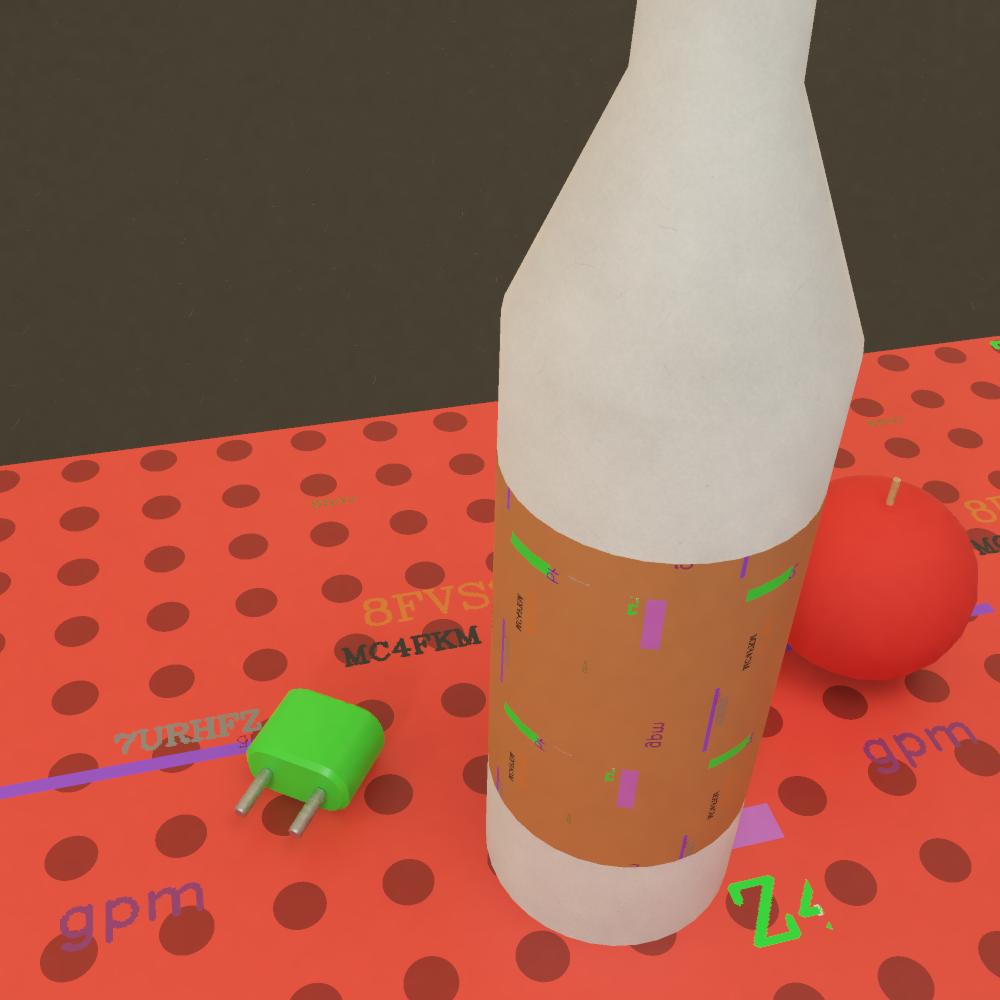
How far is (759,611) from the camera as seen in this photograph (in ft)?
0.834

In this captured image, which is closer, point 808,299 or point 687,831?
point 808,299

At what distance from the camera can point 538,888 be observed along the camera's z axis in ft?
1.075

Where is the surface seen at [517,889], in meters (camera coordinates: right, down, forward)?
(0.005, 0.114, 0.337)

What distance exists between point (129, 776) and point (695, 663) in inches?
8.20

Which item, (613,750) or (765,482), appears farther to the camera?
(613,750)

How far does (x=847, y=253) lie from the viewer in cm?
263.9

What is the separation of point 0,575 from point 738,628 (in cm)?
31.1

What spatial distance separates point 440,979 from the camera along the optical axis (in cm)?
32.3

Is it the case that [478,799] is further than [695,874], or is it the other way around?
[478,799]

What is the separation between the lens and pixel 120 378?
217.3cm

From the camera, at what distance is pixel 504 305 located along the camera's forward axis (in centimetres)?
24.2

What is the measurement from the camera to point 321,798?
35.5 centimetres

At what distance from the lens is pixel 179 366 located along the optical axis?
2210 millimetres

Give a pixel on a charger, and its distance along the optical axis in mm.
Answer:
(312, 754), 355 mm

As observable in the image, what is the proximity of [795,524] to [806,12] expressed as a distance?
10.0 cm

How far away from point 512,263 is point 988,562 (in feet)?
7.138

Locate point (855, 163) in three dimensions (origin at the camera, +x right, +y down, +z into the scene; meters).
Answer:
(0.937, -0.887, 3.034)
